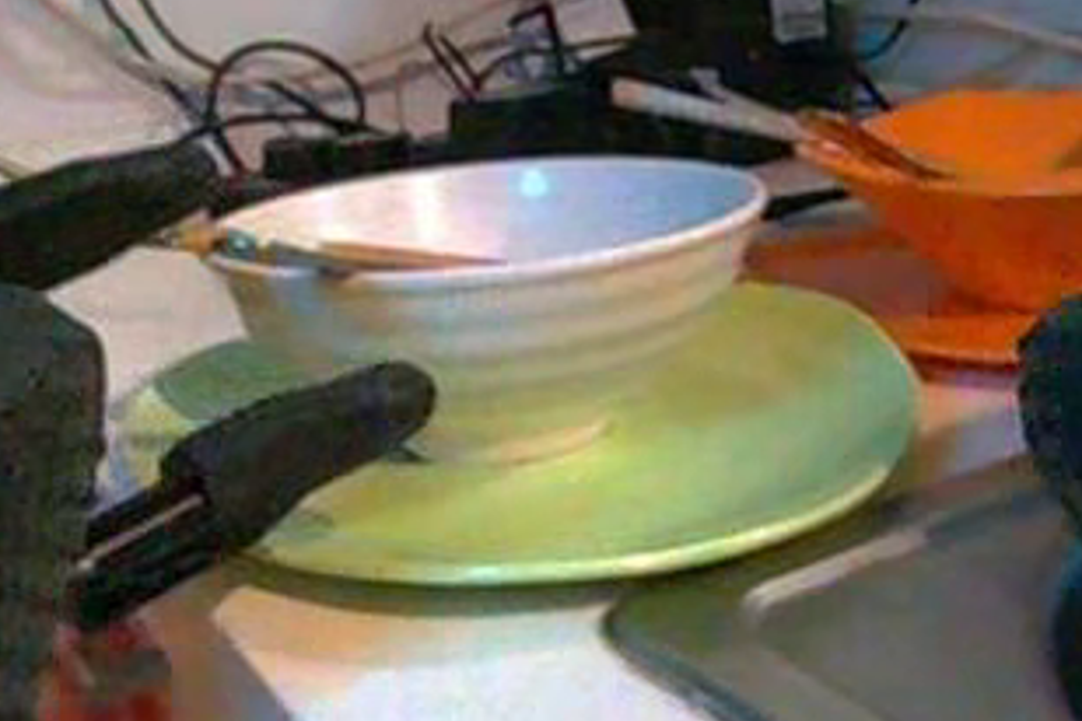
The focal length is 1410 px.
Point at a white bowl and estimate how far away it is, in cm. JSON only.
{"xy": [660, 267], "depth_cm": 33.3}
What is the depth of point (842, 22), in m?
0.861
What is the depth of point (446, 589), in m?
0.318
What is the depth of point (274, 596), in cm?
32.6
